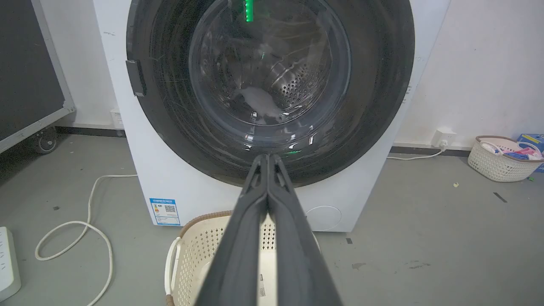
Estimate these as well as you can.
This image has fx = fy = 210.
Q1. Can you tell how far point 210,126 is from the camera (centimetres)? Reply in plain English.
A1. I'd say 44.2 centimetres.

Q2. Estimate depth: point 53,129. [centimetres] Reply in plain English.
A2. It's roughly 92.7 centimetres from the lens.

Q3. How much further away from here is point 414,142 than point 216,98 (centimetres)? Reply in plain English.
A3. 66.6 centimetres, approximately.

